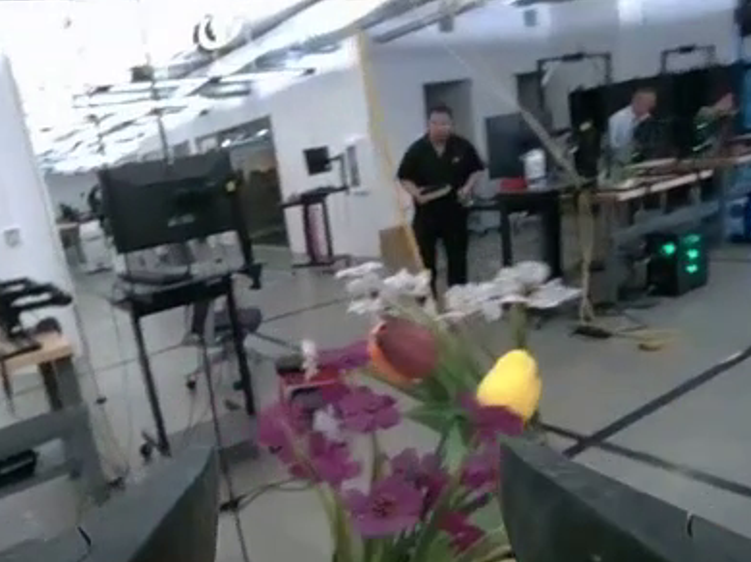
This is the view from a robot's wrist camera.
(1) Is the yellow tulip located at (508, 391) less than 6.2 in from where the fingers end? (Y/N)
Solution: N
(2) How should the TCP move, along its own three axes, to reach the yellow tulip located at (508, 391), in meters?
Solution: right: 0.122 m; down: 0.101 m; forward: 0.264 m
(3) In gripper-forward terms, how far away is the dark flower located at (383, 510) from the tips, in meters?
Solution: 0.167 m
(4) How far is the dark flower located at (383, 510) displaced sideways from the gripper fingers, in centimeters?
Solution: right: 3.2 cm
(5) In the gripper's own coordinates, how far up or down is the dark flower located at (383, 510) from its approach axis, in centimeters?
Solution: down: 12.3 cm
